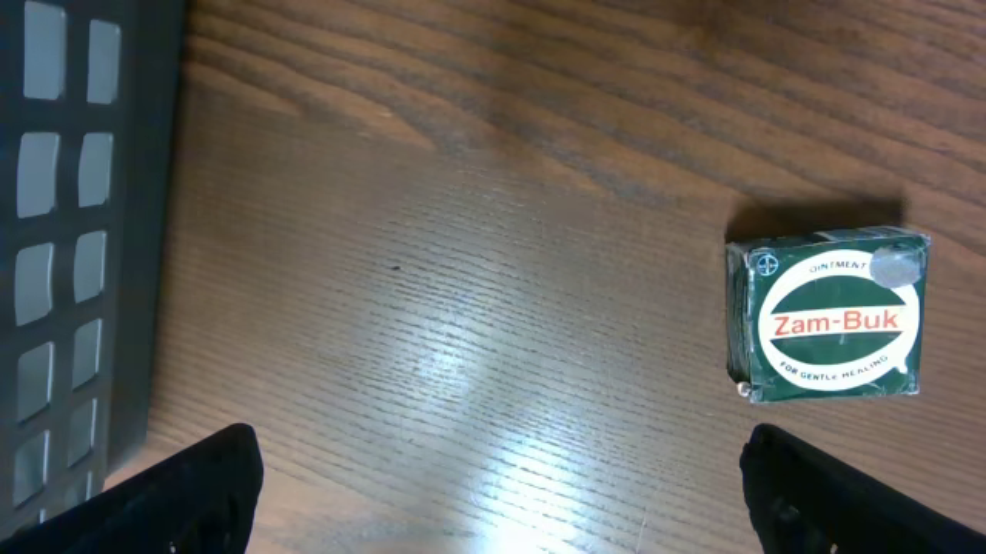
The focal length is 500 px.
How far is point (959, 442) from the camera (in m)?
0.215
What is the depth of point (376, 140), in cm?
21.3
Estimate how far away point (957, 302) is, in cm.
20.1
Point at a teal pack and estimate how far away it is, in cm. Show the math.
Pixel: (823, 287)
Edges: (825, 232), (833, 395)
Apparent size = sqrt((833 - 825)**2 + (395 - 232)**2) = 163 px
Actual size ~ 6.3 cm
Depth = focal length * actual size / apparent size = 500 * 6.3 / 163 = 19.3 cm
